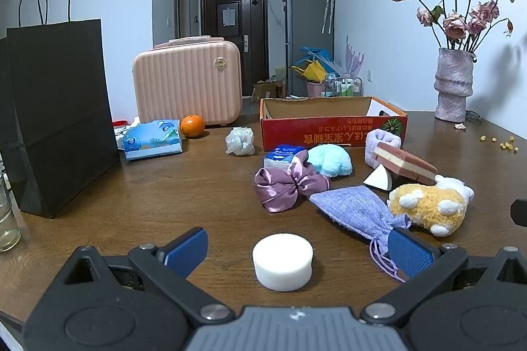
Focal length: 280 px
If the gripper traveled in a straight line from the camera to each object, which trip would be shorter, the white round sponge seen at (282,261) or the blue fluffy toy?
The white round sponge

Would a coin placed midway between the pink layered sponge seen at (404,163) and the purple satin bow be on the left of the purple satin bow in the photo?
No

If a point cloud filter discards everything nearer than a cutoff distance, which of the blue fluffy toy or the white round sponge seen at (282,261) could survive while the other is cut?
The blue fluffy toy

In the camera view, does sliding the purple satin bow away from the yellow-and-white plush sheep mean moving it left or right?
Left

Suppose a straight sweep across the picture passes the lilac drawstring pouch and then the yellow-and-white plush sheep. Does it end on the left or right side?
Right

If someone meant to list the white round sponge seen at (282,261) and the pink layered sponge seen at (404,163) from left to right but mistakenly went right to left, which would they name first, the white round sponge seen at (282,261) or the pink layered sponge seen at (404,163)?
The pink layered sponge

